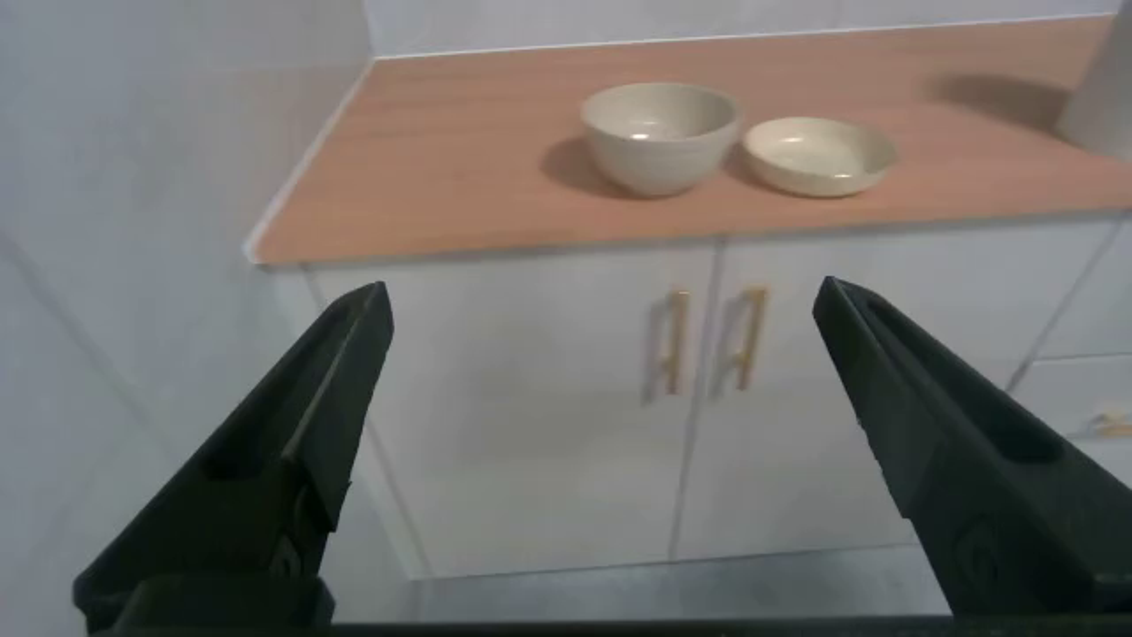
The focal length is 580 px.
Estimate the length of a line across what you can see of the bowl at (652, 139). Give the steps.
Real size: about 12.9 cm
Edges: (588, 139), (736, 139)
Size in pixels = 736 - 588 = 148 px
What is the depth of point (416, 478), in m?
0.759
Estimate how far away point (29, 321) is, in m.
0.294
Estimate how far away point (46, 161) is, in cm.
30.8
